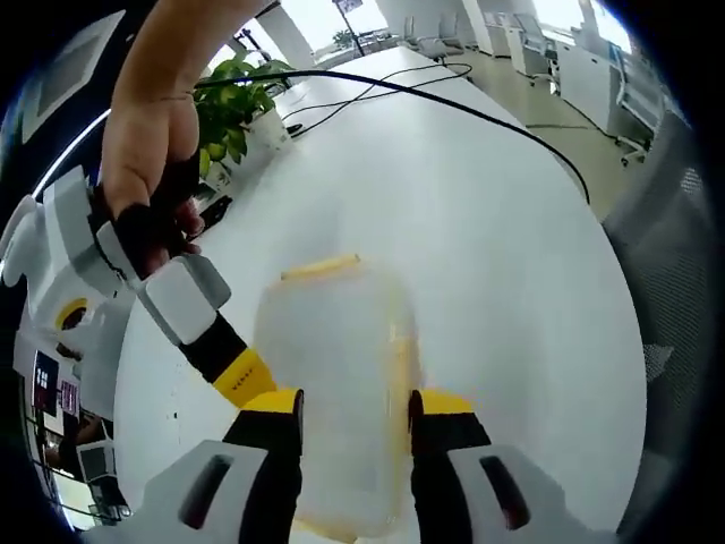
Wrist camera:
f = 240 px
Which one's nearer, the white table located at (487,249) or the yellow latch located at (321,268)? The white table
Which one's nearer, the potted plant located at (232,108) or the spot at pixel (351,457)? The spot at pixel (351,457)
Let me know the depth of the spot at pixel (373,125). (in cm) 39.0 cm
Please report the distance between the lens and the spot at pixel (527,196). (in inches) 7.8 in
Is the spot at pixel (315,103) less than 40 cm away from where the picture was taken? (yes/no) No
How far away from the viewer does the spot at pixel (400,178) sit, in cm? 28.2 cm
